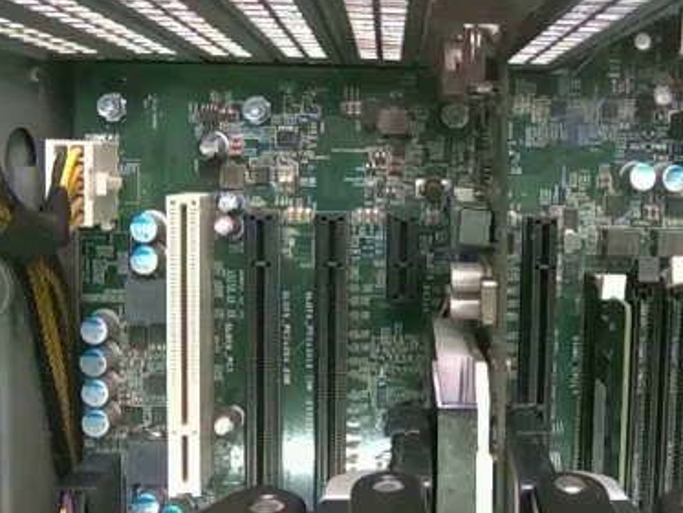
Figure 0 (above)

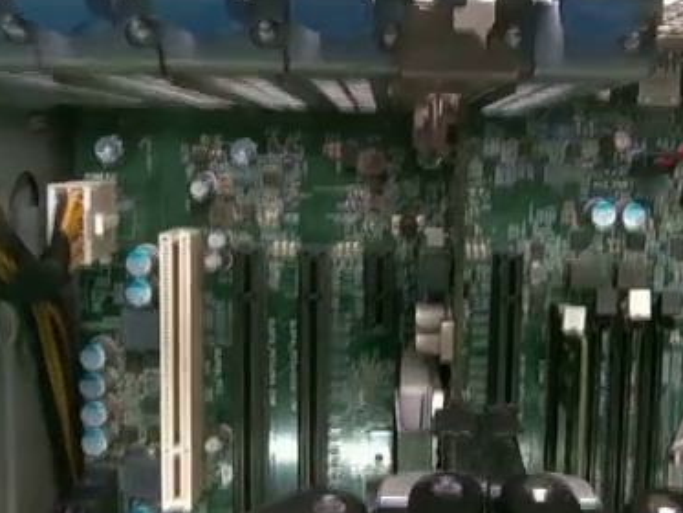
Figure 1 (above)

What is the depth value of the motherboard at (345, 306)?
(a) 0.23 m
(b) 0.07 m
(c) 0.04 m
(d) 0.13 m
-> a
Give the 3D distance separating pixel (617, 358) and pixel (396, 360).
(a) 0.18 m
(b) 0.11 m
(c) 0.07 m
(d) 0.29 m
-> c
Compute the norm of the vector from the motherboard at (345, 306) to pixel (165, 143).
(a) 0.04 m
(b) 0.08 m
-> b
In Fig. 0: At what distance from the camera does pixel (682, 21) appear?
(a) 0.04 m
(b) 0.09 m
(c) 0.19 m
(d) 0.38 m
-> c
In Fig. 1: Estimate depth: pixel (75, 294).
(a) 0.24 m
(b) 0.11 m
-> a
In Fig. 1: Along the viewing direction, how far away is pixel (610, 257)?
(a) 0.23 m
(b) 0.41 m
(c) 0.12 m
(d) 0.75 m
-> a
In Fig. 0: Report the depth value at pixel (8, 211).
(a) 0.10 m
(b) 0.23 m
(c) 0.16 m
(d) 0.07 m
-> c
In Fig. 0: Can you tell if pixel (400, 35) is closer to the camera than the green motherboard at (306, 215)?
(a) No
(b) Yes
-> b
